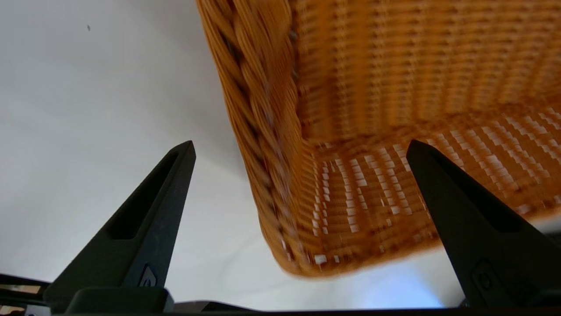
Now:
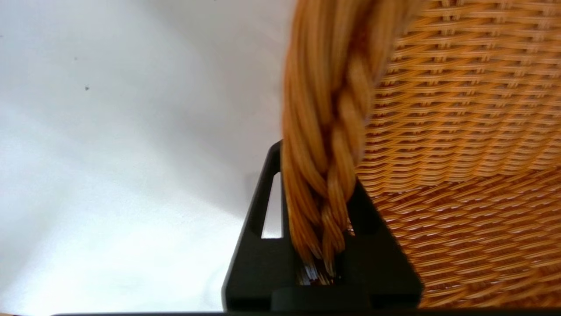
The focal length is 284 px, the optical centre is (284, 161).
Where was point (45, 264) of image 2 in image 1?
[53, 224]
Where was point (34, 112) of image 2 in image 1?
[41, 59]
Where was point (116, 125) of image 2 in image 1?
[115, 72]
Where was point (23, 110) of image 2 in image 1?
[31, 57]
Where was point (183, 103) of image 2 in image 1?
[175, 49]
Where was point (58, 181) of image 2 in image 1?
[63, 132]
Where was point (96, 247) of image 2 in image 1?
[100, 205]
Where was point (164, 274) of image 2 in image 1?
hidden
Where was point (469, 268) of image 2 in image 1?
hidden
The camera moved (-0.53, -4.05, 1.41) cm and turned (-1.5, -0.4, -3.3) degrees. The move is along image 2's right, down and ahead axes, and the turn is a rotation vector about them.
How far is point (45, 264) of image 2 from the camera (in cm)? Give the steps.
Same point in image 1: (53, 224)
Lens distortion: small
Corrected for the turn = (53, 224) rotated by (1.5, 0.4, 3.3) degrees = (54, 203)
Parallax in y = 203 − 264 = -61 px
Pixels from centre = 203 − 161 = 42 px
Depth = (focal length × move down − pixels from centre × move ahead) / parallax = (284 × (-4.05) − 42 × 1.41) / (-61) = (-1150.2 − 59.22) / (-61) = -1209.42 / (-61) = 19.8 cm
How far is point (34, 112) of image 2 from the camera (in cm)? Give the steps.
Same point in image 1: (41, 59)
Lens distortion: small
Corrected for the turn = (41, 59) rotated by (1.5, 0.4, 3.3) degrees = (48, 37)
Parallax in y = 37 − 112 = -75 px
Pixels from centre = 37 − 161 = -124 px
Depth = (focal length × move down − pixels from centre × move ahead) / parallax = (284 × (-4.05) − (-124) × 1.41) / (-75) = (-1150.2 − (-174.84)) / (-75) = -975.36 / (-75) = 13.0 cm
